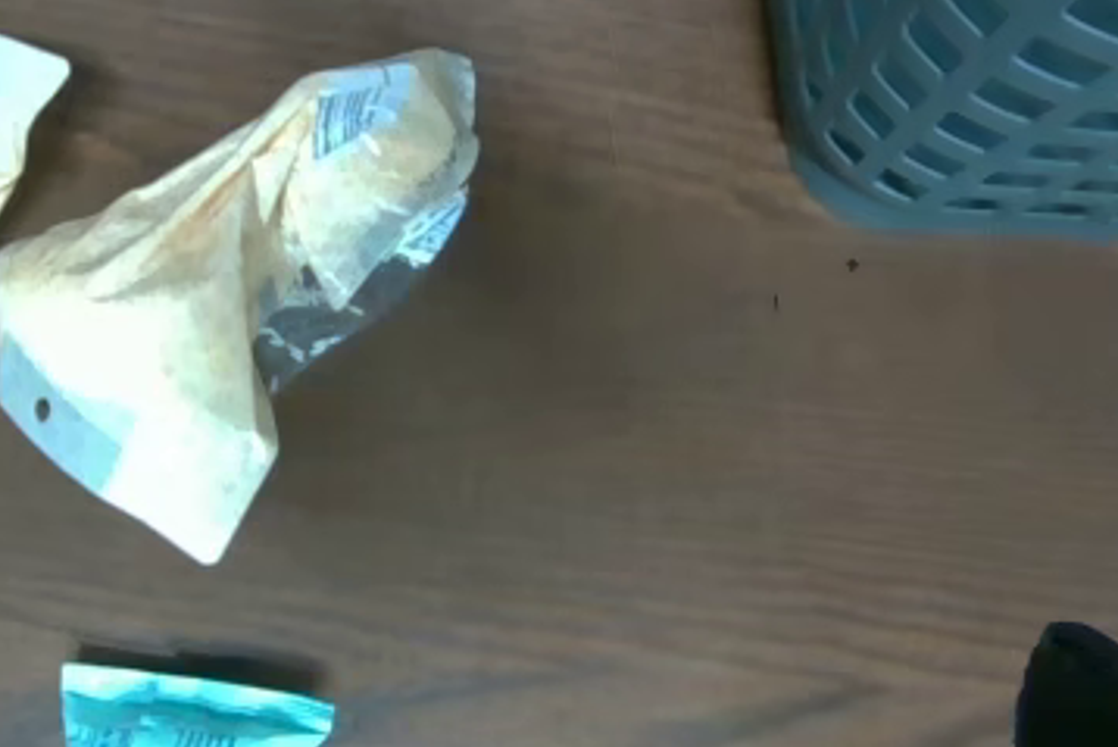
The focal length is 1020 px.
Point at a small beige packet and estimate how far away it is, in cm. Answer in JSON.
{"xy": [148, 339], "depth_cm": 31.4}
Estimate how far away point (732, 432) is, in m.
0.382
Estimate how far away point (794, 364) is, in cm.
39.3
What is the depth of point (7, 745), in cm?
32.6
